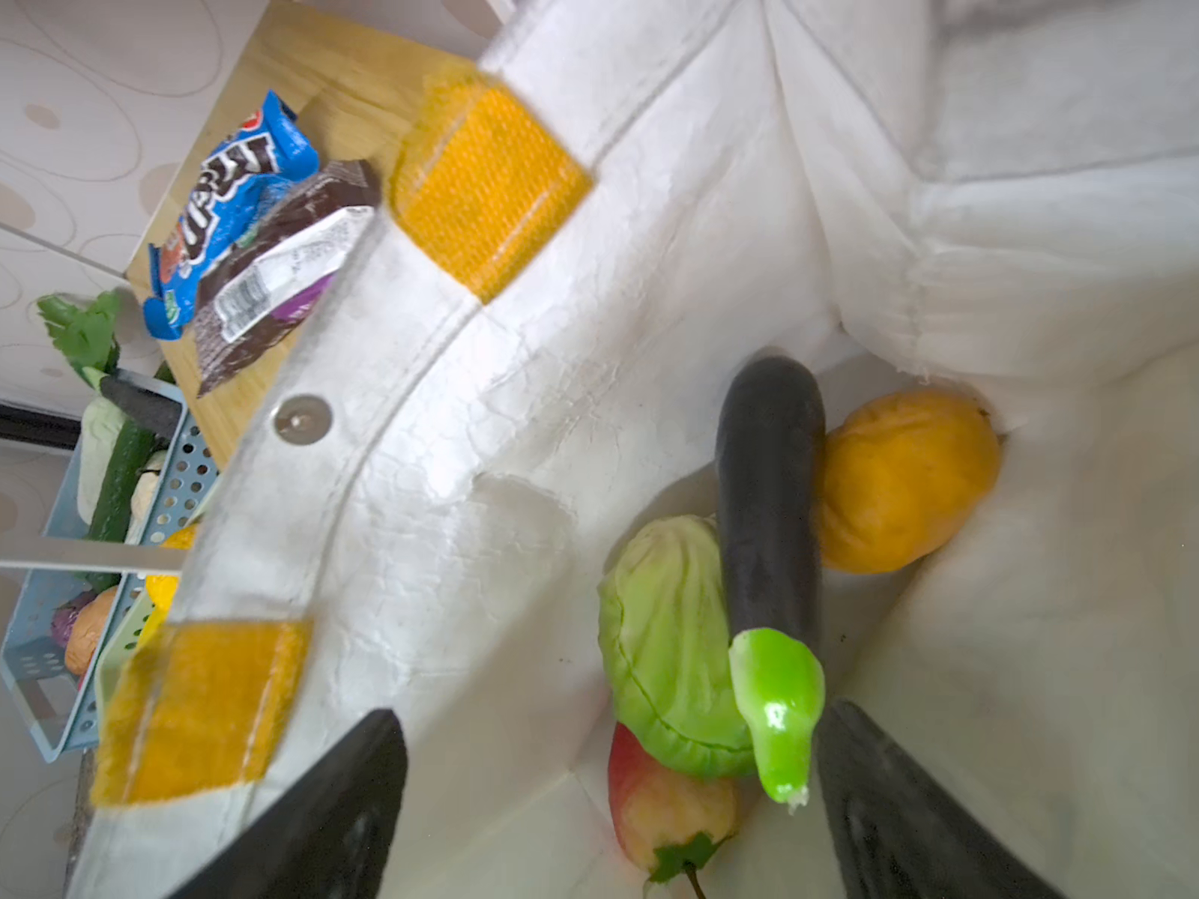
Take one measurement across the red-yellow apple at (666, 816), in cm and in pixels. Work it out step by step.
Real size ≈ 5.1 cm
Edge pixels: (608, 787), (720, 843)
Apparent size = sqrt((720 - 608)^2 + (843 - 787)^2) = 125 px
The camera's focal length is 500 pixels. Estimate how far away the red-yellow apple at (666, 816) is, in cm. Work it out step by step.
Distance = focal length * real size / apparent size = 500 * 5.1 / 125 = 20.4 cm
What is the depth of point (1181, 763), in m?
0.105
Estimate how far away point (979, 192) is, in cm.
8.4
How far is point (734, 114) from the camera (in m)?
0.123
